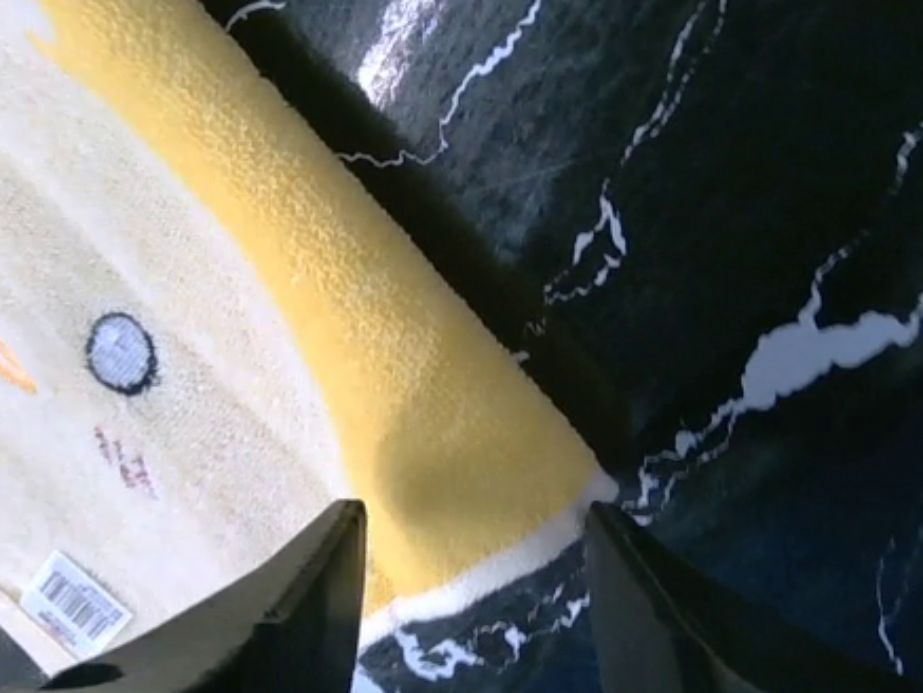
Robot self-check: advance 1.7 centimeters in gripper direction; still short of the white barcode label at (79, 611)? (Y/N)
Y
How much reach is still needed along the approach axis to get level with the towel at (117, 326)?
About 5.0 centimeters
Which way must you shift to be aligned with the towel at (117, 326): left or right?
Left
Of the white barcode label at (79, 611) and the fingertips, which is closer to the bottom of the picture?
The white barcode label at (79, 611)
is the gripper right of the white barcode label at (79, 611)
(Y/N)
Y
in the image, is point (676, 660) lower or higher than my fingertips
Lower
